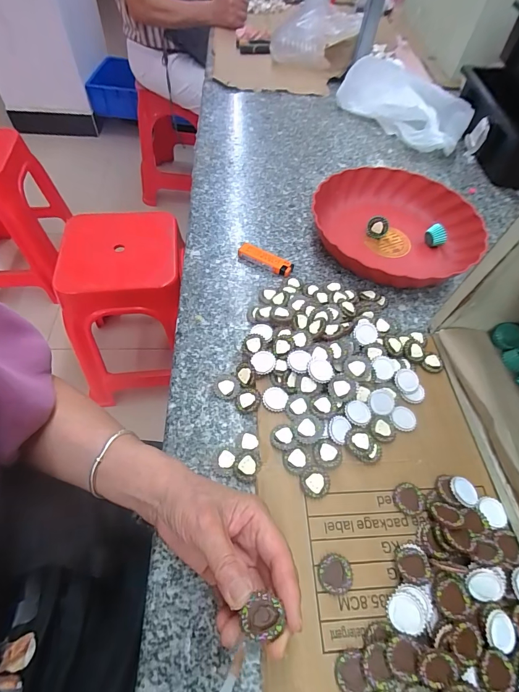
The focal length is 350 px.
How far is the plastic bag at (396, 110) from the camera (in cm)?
72.2
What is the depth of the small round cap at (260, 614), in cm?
21.7
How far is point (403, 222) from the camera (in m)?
0.50
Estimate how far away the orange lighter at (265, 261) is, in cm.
49.9
